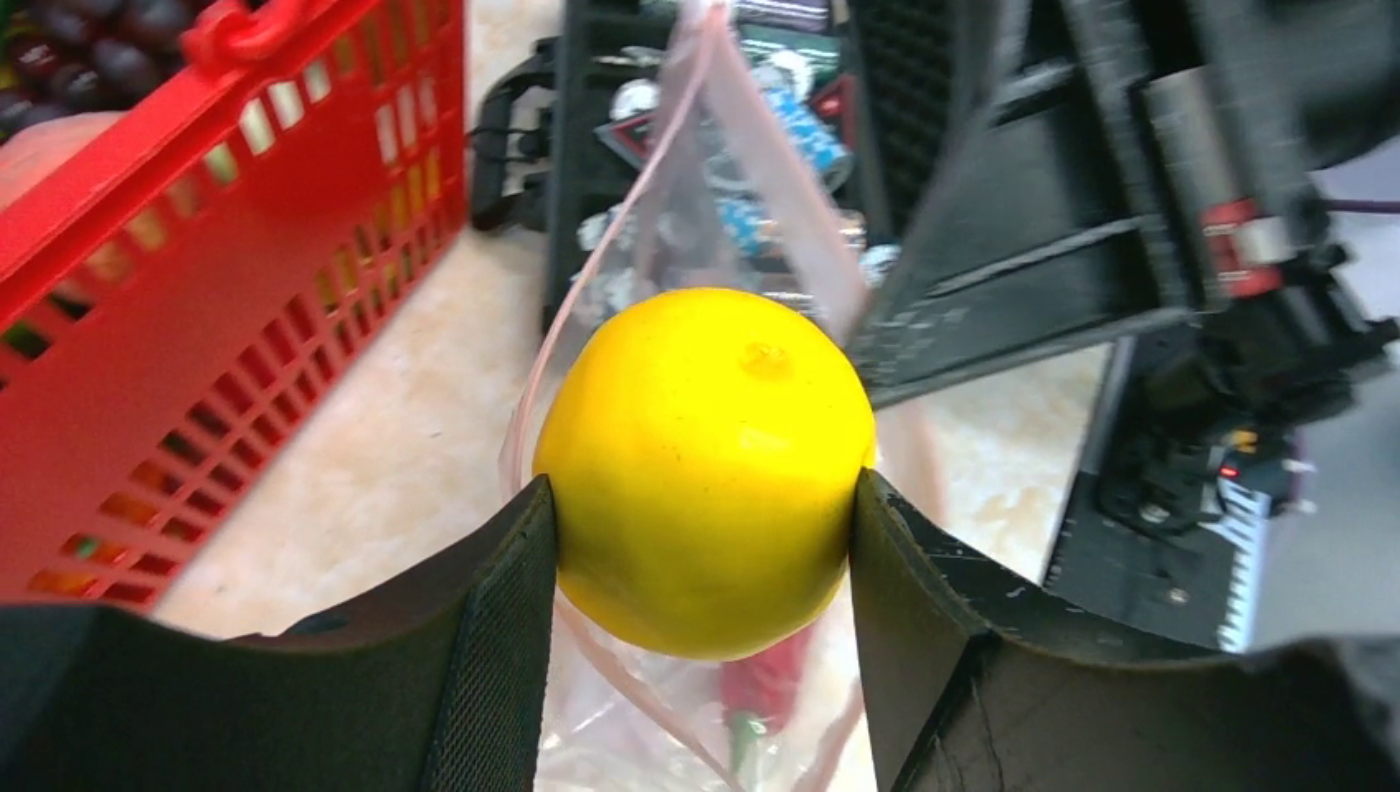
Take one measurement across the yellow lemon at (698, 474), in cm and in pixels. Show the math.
Actual size ≈ 7.3 cm
Edge pixels: (654, 651), (744, 292)
Size in the image = √((744 − 654)² + (651 − 292)²) = 370 px
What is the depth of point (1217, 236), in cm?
14.8
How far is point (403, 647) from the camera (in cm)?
6.3
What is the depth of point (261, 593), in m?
0.364
